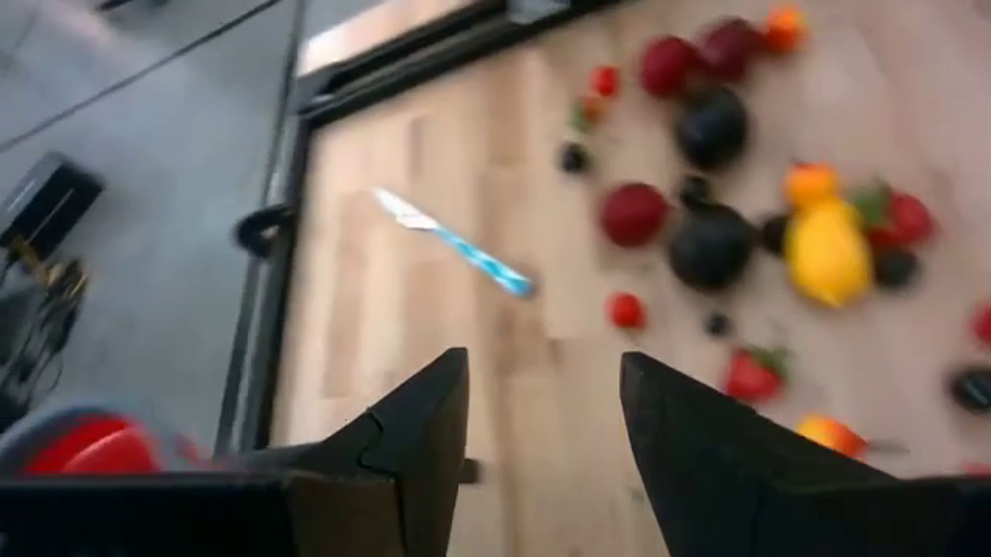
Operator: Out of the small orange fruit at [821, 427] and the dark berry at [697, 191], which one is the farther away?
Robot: dark berry
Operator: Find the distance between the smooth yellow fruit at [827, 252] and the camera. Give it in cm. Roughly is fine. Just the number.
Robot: 29
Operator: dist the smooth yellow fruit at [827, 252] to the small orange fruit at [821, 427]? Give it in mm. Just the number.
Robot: 100
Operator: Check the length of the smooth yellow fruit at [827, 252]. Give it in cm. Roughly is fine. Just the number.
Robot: 6
